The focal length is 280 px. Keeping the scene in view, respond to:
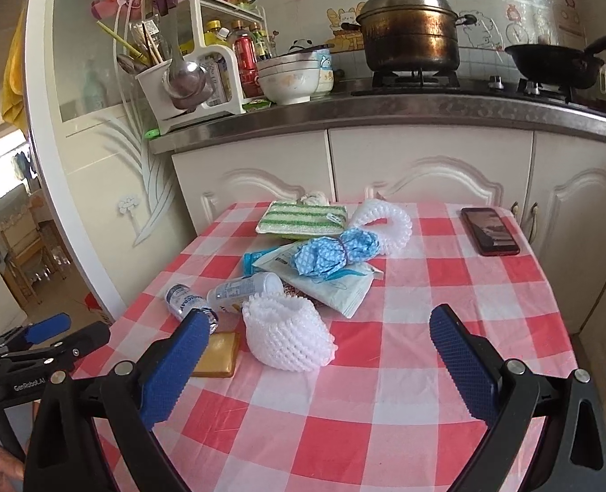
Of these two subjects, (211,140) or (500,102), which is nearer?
(500,102)

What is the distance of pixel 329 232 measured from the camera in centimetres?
37.6

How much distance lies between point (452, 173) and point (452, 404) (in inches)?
16.51

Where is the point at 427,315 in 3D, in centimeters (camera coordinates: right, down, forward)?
(13.6, 7.8, 27.1)

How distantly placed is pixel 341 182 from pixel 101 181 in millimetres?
561

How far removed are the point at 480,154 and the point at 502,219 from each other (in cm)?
13.3

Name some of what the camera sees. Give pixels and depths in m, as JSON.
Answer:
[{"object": "pot", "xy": [410, 38], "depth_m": 0.444}, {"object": "dark phone", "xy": [490, 231], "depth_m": 0.352}, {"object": "foam netting", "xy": [290, 334], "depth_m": 0.220}]

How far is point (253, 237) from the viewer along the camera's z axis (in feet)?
1.591

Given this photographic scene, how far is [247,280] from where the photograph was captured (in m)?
0.295

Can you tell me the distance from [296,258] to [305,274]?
0.072ft

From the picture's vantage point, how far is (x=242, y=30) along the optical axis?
0.533 meters

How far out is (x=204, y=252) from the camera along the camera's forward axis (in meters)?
0.472

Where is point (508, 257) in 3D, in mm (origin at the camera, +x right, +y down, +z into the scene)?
(289, 21, 306)

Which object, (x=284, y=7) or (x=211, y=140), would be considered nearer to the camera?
(x=211, y=140)

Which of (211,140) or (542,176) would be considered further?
(211,140)

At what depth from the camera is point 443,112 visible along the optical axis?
1.225ft

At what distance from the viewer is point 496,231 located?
1.152 ft

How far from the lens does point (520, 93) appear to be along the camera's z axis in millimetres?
364
